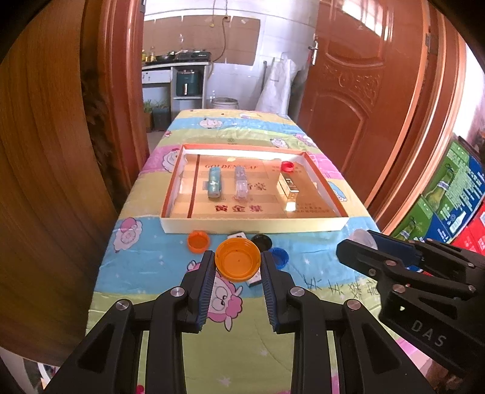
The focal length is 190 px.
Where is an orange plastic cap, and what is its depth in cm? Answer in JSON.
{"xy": [238, 257], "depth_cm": 12.1}
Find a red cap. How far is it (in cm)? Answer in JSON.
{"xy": [287, 166], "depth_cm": 42.3}
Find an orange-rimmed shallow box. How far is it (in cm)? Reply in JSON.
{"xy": [187, 209], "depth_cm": 28.2}
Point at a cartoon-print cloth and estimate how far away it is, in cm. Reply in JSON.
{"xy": [236, 355], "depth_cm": 15.4}
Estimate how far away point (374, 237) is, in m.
0.126
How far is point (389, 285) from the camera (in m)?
0.065
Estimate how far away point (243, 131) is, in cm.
56.5
